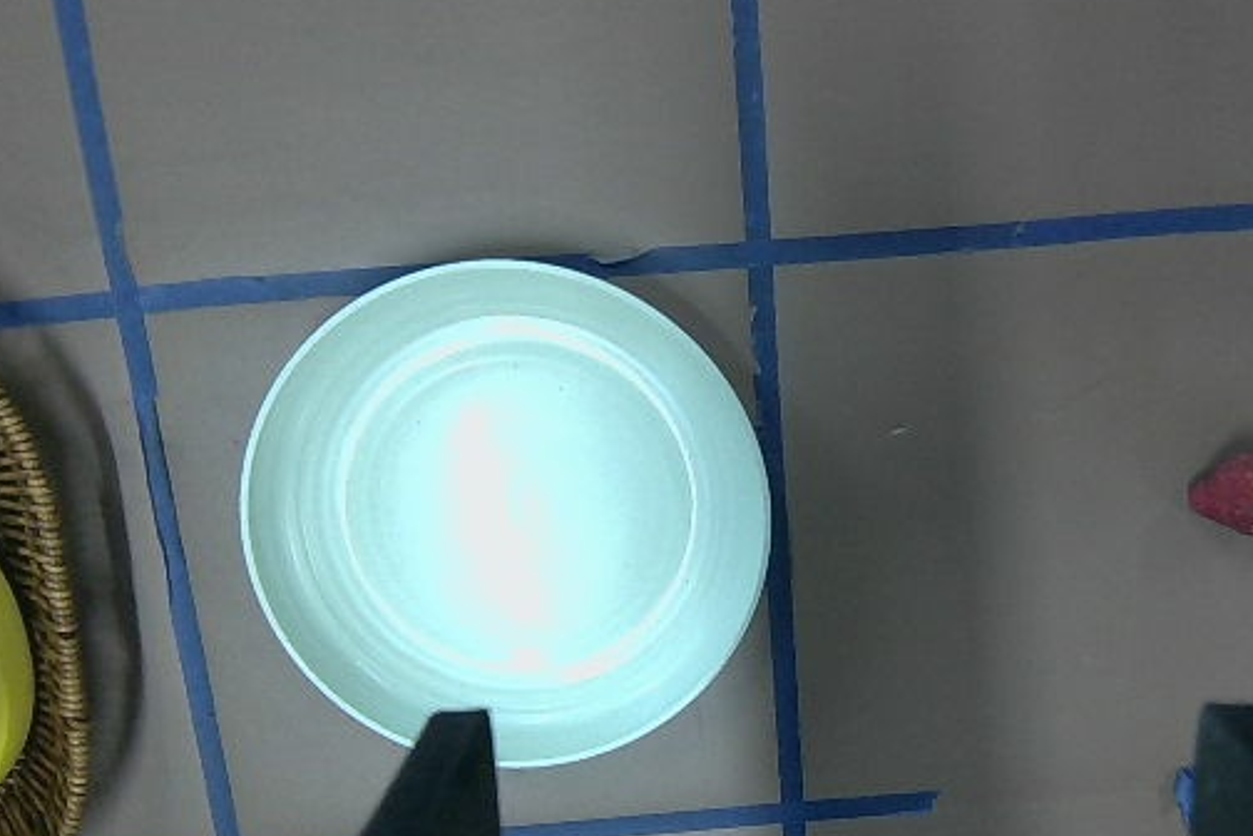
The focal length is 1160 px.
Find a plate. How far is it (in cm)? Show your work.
Position in the image: (508, 511)
Opposite edges: (246, 452), (765, 569)
Span in pixels = √((765 - 246)² + (569 - 452)²) = 532 px
Physical span ≈ 19.8 cm
Depth = focal length · physical span / span in pixels = 1160 · 19.8 / 532 = 43.2 cm
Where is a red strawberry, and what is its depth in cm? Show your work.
Position in the image: (1249, 496)
Opposite edges: (1244, 454), (1244, 533)
Span in pixels = 533 - 454 = 79 px
Physical span ≈ 3.1 cm
Depth = focal length · physical span / span in pixels = 1160 · 3.1 / 79 = 45.5 cm
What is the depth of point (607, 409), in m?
0.445
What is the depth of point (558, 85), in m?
0.423
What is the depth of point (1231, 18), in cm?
42.9
